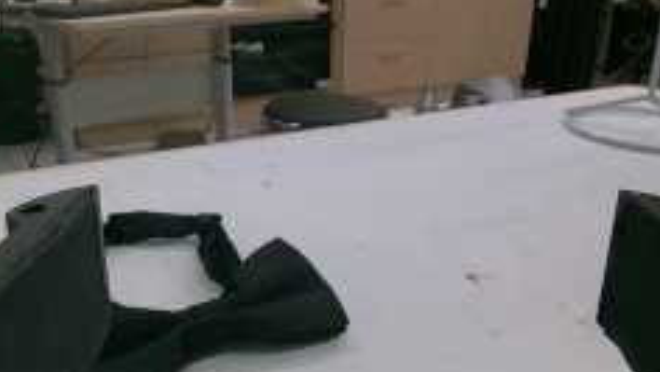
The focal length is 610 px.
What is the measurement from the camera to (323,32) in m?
3.019

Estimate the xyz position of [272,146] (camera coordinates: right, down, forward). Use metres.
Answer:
(-0.045, -0.030, 0.464)

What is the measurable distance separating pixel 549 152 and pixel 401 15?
2817mm

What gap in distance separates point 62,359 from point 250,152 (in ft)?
1.226

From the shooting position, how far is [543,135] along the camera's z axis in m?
0.507

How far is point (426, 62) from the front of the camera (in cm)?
331.5

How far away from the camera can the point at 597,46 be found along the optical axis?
1.589m

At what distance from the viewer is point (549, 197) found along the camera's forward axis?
1.241ft

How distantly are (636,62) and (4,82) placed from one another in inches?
128.55

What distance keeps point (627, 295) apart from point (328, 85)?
3065mm

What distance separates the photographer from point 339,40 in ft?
9.954

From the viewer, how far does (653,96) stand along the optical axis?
531mm

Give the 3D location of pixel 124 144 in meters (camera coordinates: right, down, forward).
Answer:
(-0.886, -0.180, 2.562)

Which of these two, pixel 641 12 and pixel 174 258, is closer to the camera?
pixel 174 258

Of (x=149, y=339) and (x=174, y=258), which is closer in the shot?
(x=149, y=339)

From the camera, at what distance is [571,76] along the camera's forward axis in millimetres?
1611
